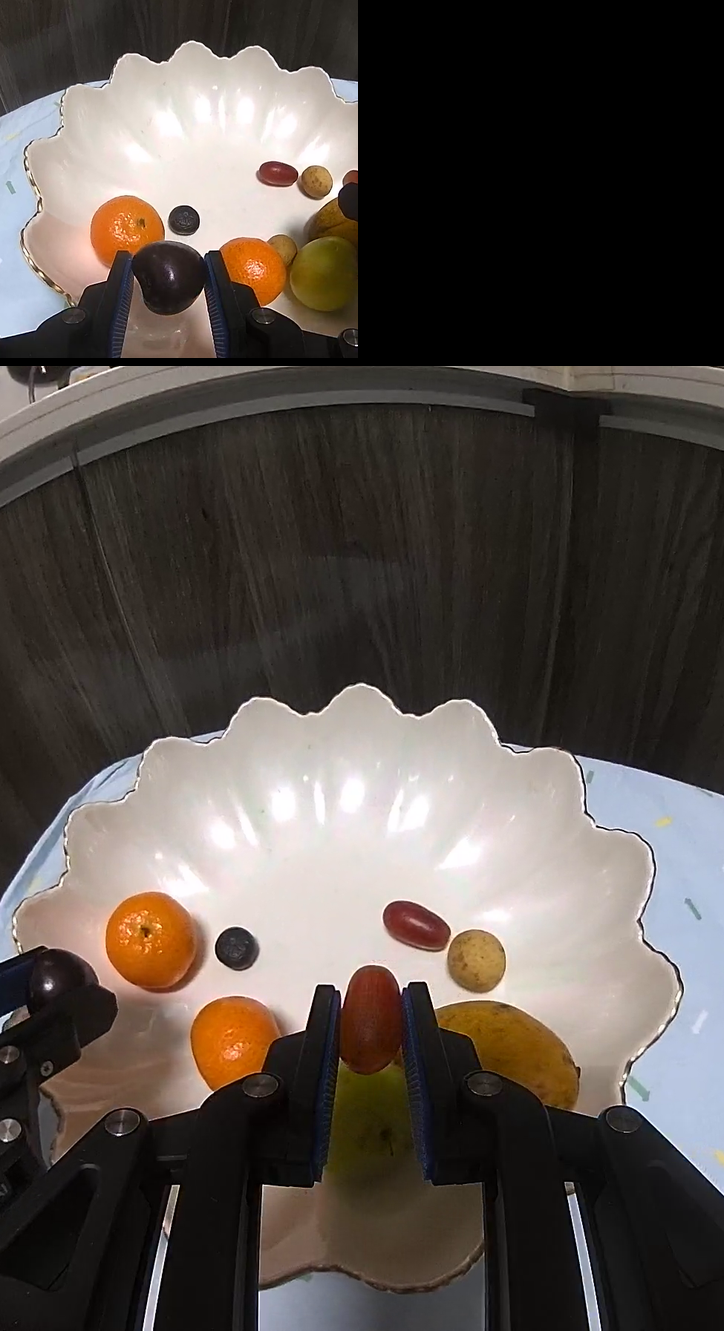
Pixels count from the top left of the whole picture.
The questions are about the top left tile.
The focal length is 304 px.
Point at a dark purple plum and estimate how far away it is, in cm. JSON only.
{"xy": [169, 279], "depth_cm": 10.2}
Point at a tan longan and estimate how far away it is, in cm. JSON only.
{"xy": [317, 181], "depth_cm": 21.6}
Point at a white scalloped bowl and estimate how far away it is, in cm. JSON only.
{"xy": [195, 114], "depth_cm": 26.2}
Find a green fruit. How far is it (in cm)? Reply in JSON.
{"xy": [324, 274], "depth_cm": 14.9}
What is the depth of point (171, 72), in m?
0.25
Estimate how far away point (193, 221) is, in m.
0.20
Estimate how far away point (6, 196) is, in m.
0.22
